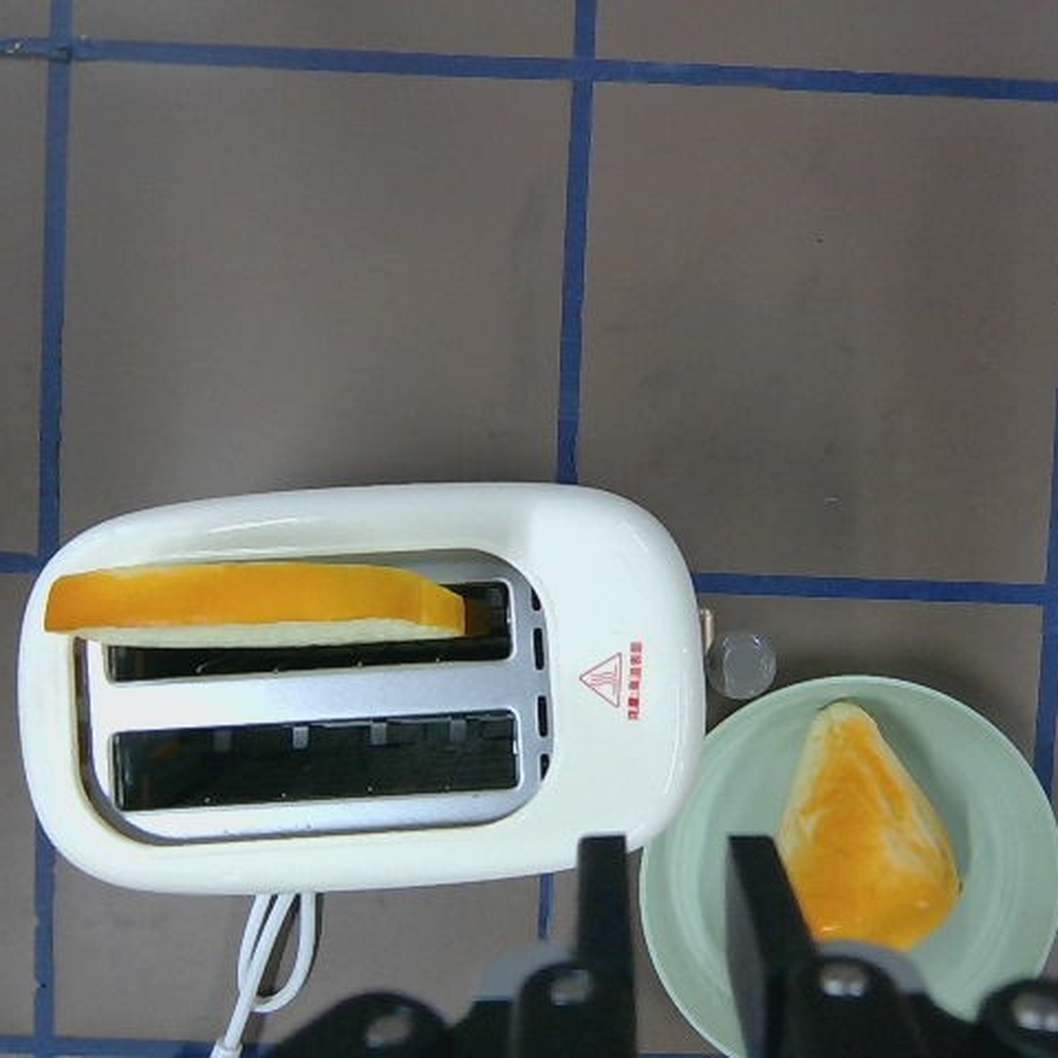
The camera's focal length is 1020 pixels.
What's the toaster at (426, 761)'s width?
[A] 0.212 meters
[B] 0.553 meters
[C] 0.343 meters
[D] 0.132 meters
D

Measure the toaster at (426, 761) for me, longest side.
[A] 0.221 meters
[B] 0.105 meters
A

